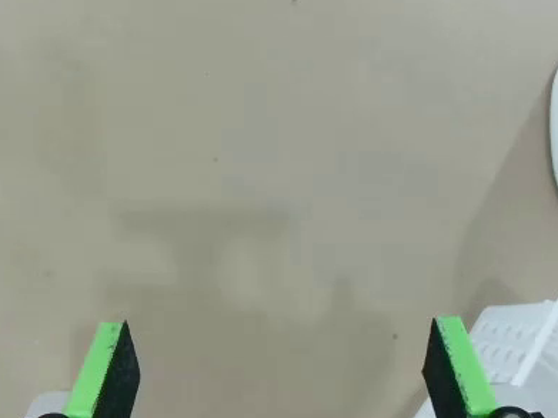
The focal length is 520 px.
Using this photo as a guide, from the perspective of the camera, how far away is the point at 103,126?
0.243 m

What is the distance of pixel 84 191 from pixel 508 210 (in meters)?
0.228

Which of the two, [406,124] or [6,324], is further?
[406,124]

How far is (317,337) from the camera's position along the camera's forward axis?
0.827ft

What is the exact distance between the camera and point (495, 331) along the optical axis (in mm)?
239

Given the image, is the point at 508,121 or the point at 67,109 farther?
the point at 508,121

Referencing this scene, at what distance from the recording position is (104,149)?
0.795ft

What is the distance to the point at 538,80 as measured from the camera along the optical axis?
0.949 ft

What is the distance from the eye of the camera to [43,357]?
0.228m

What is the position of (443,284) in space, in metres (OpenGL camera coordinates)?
(0.087, -0.041, -0.265)

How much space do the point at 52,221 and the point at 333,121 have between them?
149 millimetres

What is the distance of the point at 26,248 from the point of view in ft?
0.760

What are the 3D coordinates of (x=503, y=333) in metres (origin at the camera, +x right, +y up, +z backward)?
(0.108, -0.061, -0.231)

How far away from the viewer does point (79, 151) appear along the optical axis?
0.788ft

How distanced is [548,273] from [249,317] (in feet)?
0.580

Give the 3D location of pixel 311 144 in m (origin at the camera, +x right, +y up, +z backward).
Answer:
(0.017, 0.032, -0.260)

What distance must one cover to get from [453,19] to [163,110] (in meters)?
0.176

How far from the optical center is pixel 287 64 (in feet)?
0.859

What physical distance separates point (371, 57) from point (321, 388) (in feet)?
0.577

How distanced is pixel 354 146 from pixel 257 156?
5.1cm

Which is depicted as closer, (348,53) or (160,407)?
(160,407)
